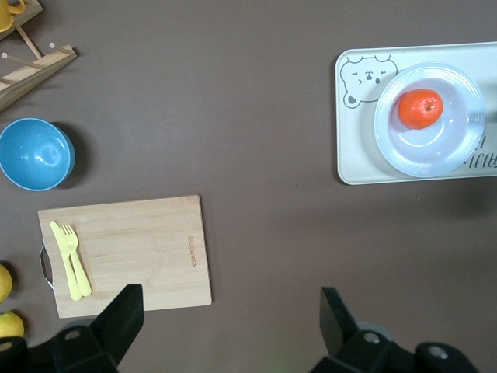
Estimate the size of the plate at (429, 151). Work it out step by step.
Actual size ≈ 22.8 cm
Endpoints: (402, 172), (455, 68)
Apparent size = √((455 - 402)² + (172 - 68)²) = 117 px
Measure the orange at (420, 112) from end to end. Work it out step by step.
Actual size ≈ 7.2 cm
Endpoints: (420, 89), (420, 128)
Apparent size = 128 - 89 = 39 px
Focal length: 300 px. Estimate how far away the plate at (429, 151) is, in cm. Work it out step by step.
Distance = focal length · actual size / apparent size = 300 · 22.8 / 117 = 58.5 cm
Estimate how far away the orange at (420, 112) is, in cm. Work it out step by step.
Distance = focal length · actual size / apparent size = 300 · 7.2 / 39 = 55.4 cm
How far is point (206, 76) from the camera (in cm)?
59.3
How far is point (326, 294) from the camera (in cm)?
14.2
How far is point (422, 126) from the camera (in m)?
0.58
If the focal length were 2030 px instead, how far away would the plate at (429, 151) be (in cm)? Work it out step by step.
Distance = focal length · actual size / apparent size = 2030 · 22.8 / 117 = 395.6 cm
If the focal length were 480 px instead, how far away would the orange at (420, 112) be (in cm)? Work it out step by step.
Distance = focal length · actual size / apparent size = 480 · 7.2 / 39 = 88.6 cm
